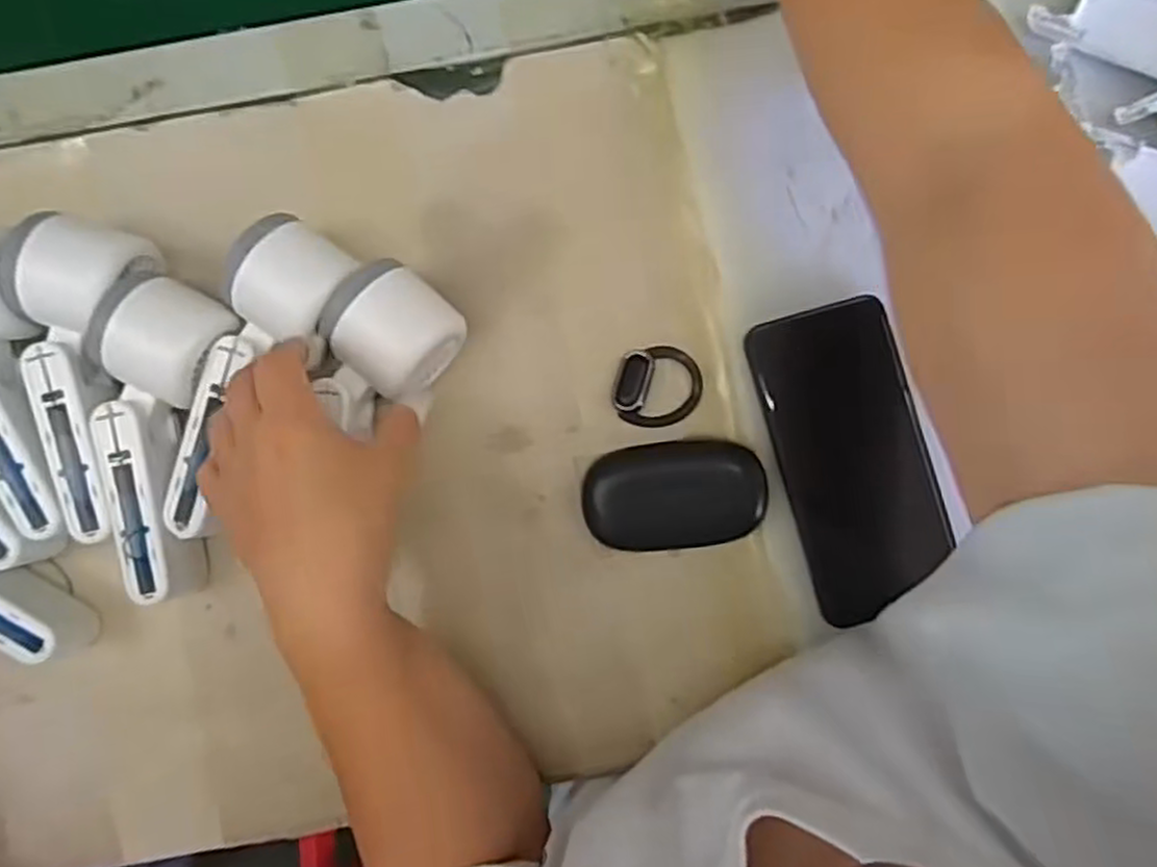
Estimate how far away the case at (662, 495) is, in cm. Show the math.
Opposite edges: (581, 507), (768, 487)
True size ≈ 10.2 cm
Size in pixels = √((768 - 581)² + (507 - 487)²) = 188 px
Focal length ≈ 760 px
Depth = focal length × true size / size in pixels = 760 × 10.2 / 188 = 41.2 cm
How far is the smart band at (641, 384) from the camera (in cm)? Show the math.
Opposite edges: (611, 387), (704, 387)
True size ≈ 5.0 cm
Size in pixels = 704 - 611 = 93 px
Depth = focal length × true size / size in pixels = 760 × 5.0 / 93 = 40.9 cm
